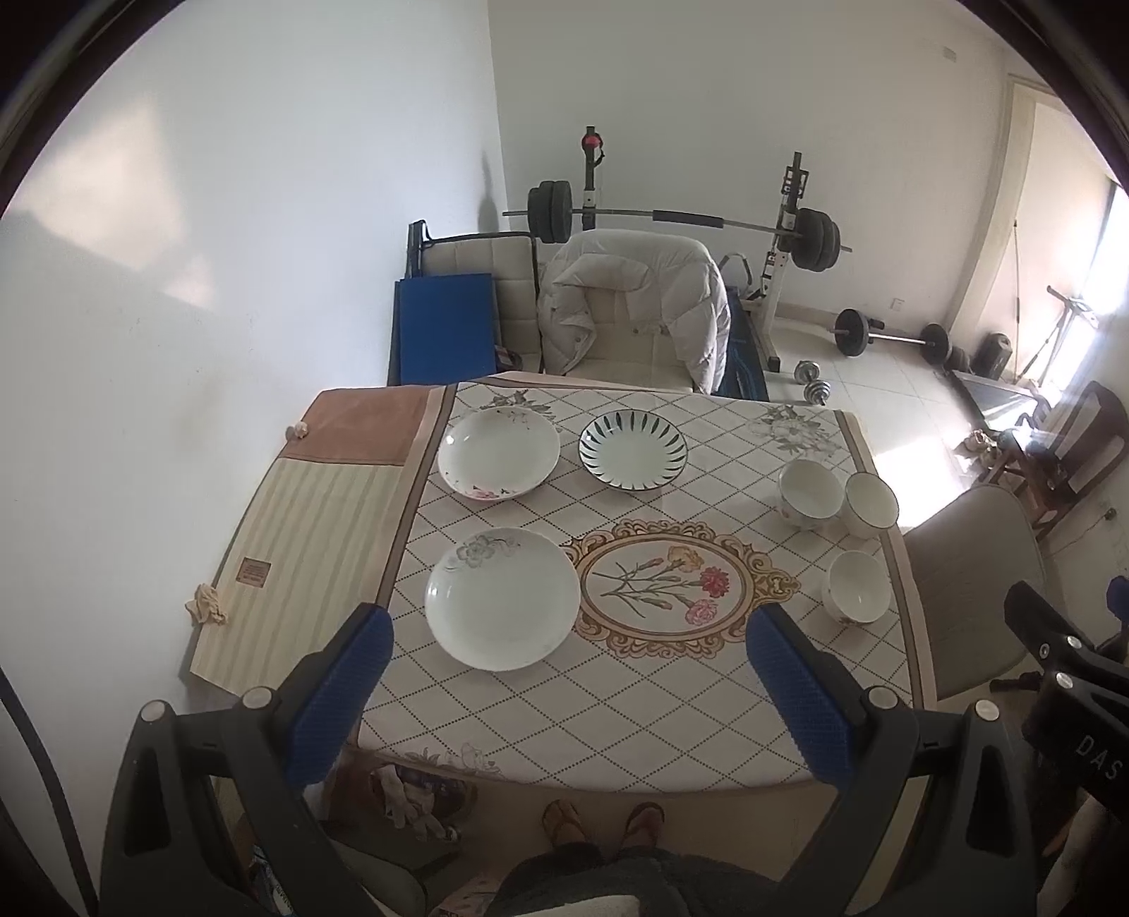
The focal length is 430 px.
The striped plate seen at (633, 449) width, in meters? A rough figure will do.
~0.19 m
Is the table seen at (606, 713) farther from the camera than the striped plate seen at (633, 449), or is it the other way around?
the striped plate
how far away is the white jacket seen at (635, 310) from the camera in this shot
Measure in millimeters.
~1227 mm
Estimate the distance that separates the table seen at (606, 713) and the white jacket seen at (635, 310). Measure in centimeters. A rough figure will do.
~111 cm
